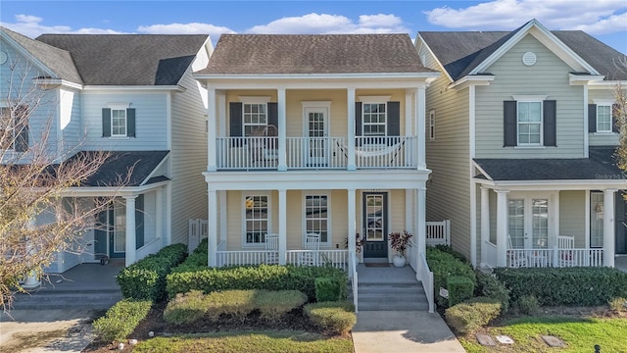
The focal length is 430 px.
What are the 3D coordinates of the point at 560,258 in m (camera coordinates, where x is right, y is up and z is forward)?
(7.47, -2.47, 13.06)

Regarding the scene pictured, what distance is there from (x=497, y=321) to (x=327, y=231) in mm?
5823

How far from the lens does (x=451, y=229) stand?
16.0 metres

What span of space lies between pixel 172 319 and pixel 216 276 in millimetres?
1641

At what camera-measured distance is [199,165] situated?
62.8ft

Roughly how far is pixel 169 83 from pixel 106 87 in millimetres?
2187

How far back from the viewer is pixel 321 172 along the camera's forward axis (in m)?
12.8

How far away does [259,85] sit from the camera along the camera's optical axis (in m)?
12.8

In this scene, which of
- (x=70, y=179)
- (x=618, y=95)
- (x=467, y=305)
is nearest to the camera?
(x=70, y=179)

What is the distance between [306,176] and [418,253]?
3989 millimetres

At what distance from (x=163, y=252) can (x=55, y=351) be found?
4726 mm

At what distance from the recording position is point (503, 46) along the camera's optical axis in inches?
543

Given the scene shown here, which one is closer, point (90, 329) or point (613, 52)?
point (90, 329)

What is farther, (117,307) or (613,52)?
(613,52)

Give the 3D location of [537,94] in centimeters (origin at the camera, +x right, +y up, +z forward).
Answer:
(731, 267, 1412)

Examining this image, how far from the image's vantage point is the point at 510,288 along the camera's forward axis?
11367mm

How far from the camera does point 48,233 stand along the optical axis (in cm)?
795

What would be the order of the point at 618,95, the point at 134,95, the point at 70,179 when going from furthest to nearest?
1. the point at 134,95
2. the point at 618,95
3. the point at 70,179

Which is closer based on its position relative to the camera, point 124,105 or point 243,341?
point 243,341

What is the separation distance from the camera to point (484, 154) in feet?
46.6

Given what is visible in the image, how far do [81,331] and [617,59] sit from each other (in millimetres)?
19583

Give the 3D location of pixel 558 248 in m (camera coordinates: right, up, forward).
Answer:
(7.63, -2.24, 13.45)

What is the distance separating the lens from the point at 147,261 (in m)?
12.5
